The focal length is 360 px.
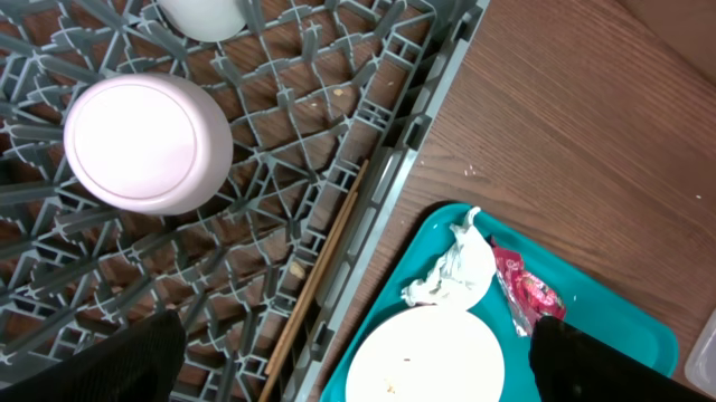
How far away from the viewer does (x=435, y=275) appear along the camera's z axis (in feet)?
1.27

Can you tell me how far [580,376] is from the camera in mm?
75

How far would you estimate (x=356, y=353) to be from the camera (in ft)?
1.32

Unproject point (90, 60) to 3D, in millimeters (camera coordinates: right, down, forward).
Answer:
(-238, -125, 318)

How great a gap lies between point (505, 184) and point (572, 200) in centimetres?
9.4

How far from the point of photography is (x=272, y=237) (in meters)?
0.37

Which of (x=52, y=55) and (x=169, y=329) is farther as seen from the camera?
(x=52, y=55)

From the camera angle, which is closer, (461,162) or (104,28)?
(104,28)

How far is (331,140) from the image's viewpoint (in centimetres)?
37.1

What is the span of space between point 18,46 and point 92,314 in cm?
24.6

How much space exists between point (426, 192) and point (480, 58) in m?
0.16

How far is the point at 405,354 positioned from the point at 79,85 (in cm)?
42.0

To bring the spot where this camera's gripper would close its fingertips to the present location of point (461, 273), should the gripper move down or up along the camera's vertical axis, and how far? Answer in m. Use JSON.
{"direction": "down", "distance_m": 0.042}

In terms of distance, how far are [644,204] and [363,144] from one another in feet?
1.23

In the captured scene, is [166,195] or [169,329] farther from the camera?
[166,195]

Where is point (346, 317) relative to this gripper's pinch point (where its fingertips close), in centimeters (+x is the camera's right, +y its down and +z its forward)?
(-1.3, 9.4, 30.7)

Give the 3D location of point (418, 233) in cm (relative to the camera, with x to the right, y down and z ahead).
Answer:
(6.5, 3.4, 39.4)

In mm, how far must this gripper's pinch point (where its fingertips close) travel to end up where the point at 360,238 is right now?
218

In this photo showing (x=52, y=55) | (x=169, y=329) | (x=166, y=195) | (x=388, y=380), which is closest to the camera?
(x=169, y=329)

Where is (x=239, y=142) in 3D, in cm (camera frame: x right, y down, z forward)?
(-11.6, -5.8, 35.3)

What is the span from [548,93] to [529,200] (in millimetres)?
125

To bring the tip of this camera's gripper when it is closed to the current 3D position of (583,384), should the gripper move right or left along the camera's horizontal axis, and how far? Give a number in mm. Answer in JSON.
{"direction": "right", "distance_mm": 48}

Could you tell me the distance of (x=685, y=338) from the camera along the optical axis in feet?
1.63

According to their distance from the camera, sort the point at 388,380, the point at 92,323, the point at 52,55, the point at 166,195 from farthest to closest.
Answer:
the point at 388,380 → the point at 92,323 → the point at 52,55 → the point at 166,195

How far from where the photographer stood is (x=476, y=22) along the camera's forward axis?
286 millimetres

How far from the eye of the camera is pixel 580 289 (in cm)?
45.1

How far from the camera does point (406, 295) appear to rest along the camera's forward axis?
1.283ft
